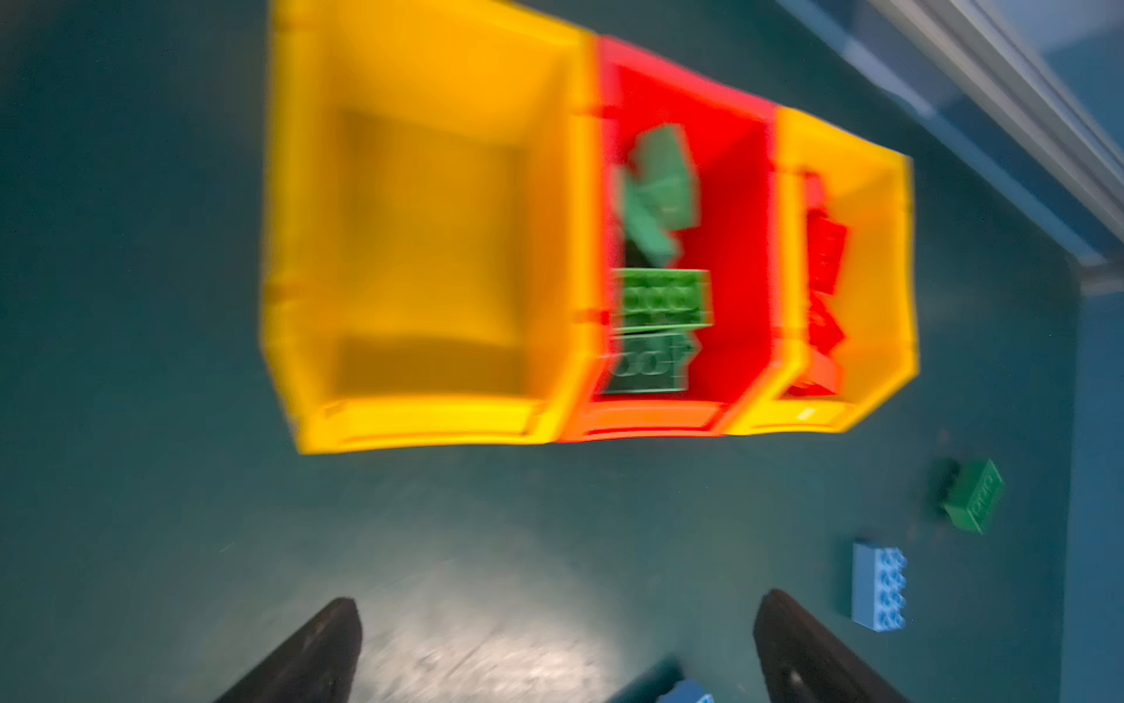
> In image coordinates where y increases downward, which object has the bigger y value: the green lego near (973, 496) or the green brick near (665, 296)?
The green lego
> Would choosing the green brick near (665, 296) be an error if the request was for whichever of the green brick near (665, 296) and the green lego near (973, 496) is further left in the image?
No
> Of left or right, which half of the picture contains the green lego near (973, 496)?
Right
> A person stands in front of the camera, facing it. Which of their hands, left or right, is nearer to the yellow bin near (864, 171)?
Left
